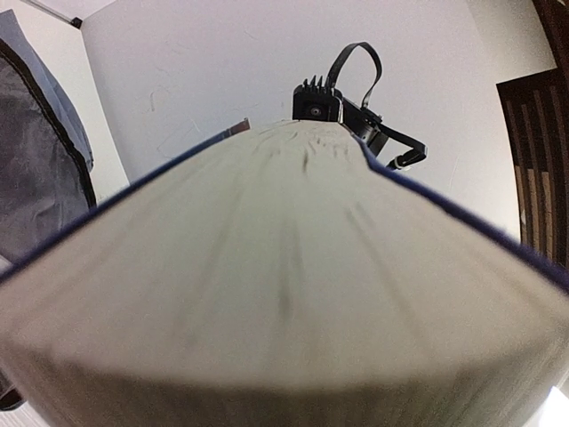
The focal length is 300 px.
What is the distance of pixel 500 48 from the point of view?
1032 mm

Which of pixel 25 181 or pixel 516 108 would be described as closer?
pixel 25 181

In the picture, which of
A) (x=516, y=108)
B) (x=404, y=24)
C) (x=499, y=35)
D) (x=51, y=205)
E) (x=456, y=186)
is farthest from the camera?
(x=516, y=108)

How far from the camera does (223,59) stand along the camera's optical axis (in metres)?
0.611

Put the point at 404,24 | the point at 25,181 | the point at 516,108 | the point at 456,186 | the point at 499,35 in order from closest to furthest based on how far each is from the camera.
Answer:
1. the point at 25,181
2. the point at 404,24
3. the point at 456,186
4. the point at 499,35
5. the point at 516,108

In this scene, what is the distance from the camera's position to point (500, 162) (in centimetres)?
66.7

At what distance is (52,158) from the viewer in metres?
0.239

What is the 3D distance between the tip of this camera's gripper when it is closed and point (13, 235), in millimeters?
249

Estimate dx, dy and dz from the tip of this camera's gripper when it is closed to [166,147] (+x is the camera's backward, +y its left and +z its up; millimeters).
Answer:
(-553, 250, 189)

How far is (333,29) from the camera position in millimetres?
598

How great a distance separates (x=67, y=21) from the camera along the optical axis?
0.506 meters

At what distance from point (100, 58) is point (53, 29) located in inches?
6.34

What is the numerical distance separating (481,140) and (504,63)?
854 mm

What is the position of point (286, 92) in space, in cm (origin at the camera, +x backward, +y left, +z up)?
(-63.0, -2.1, 25.3)

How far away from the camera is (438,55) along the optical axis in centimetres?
60.8

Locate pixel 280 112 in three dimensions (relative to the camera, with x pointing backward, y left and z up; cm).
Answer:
(-64.0, -0.8, 20.8)

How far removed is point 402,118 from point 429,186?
0.587ft

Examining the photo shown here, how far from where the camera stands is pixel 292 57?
61.3cm

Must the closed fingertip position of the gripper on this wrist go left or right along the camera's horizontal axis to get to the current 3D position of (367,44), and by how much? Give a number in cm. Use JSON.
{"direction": "right", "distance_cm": 20.8}

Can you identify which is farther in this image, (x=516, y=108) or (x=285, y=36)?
(x=516, y=108)

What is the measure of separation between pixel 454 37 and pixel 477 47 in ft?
0.255

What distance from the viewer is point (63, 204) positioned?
246mm

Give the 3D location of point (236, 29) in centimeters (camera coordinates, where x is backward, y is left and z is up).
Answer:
(-59.6, 9.0, 40.0)

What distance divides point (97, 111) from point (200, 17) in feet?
1.033

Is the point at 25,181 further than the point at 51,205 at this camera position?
No

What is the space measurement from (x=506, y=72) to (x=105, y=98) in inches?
63.78
